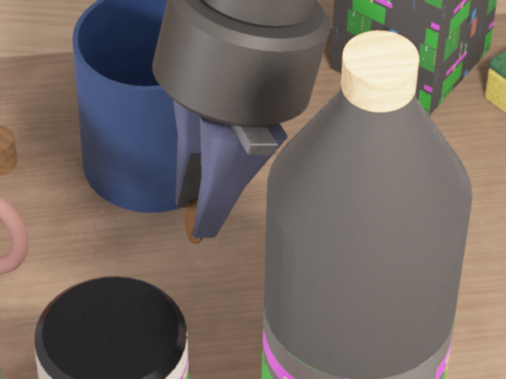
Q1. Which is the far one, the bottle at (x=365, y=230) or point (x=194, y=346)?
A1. Point (x=194, y=346).

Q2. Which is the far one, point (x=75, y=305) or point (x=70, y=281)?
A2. Point (x=70, y=281).

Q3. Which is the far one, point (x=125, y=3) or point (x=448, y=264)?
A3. Point (x=125, y=3).

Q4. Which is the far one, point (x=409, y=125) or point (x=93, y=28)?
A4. Point (x=93, y=28).

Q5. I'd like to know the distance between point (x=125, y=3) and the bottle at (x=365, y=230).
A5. roughly 361 mm

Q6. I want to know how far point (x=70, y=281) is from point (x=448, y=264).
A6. I'd say 329 mm.

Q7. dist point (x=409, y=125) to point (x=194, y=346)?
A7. About 315 mm apart.

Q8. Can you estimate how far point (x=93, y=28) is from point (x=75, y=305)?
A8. The distance is about 223 mm.

